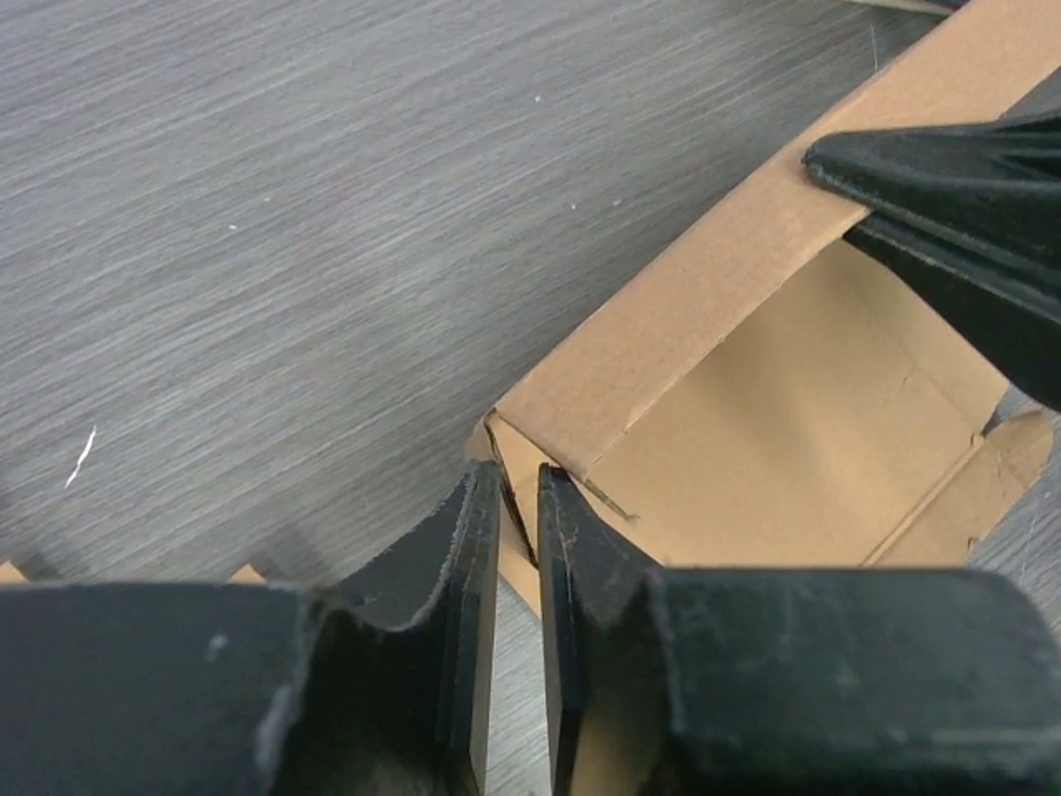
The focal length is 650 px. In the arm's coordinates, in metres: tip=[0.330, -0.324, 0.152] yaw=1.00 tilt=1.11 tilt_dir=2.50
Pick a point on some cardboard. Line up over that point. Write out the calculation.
Cardboard: at (765, 407)
Where the gripper would land: (476, 514)
Offset right in the picture ≈ 0.132 m
Offset up in the picture ≈ 0.049 m
Picture right, in the arm's axes = (cos(yaw), sin(yaw)) = (cos(1.00), sin(1.00)) = (0.540, 0.841)
Picture up, in the arm's axes = (-sin(yaw), cos(yaw)) = (-0.841, 0.540)
Move = offset right * picture right + offset up * picture up = 0.132 * (0.540, 0.841) + 0.049 * (-0.841, 0.540) = (0.030, 0.137) m
New position = tip + move = (0.330, -0.324) + (0.030, 0.137) = (0.360, -0.187) m
Distance to move = sqrt(0.030^2 + 0.137^2) = 0.140 m
Lined up already (within 0.02 m)? 0.140 >= 0.02, so no
